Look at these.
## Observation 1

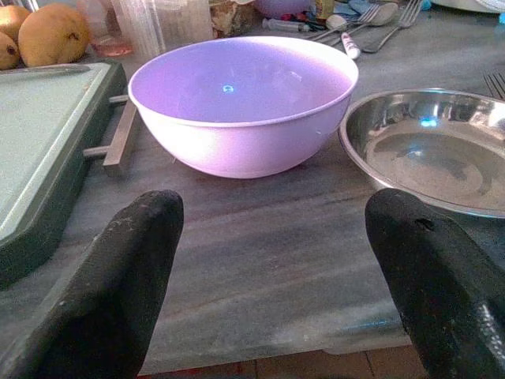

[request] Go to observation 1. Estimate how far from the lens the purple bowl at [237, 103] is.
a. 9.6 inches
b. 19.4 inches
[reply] a
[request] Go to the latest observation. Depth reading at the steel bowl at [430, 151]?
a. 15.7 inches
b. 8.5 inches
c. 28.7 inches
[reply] b
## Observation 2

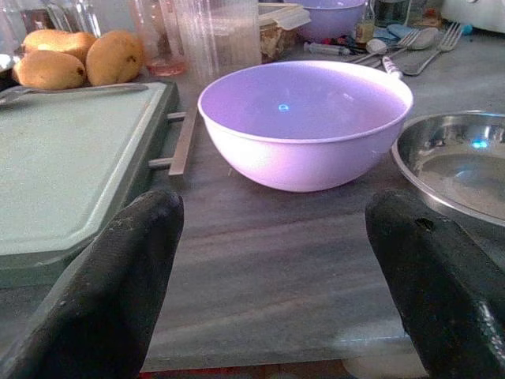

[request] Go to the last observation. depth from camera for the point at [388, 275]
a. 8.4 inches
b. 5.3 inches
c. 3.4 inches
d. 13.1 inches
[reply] c
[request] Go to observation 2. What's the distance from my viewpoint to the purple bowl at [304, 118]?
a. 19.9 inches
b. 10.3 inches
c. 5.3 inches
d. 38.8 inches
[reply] b
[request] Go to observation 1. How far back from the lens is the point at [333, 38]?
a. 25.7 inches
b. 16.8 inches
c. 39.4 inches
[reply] b
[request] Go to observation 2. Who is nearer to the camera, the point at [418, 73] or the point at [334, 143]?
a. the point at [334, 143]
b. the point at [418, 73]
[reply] a
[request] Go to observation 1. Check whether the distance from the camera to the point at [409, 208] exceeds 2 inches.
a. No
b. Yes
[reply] b
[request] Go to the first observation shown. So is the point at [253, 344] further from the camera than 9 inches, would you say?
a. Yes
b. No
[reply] b
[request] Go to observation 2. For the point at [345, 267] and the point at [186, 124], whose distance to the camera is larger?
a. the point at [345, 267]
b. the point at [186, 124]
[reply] b
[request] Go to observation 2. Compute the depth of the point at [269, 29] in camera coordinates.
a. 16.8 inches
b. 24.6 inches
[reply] a
